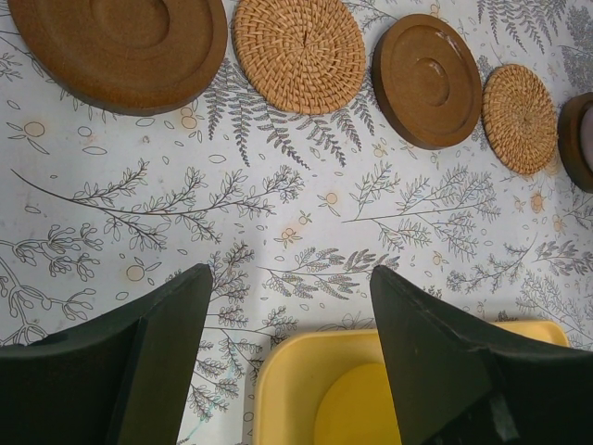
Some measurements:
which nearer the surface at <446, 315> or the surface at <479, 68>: The surface at <446, 315>
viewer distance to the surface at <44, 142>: 184 millimetres
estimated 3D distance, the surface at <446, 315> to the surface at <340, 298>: 162 millimetres
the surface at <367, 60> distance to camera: 273 millimetres
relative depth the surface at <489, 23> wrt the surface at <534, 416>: 284 millimetres
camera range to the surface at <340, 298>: 250 millimetres
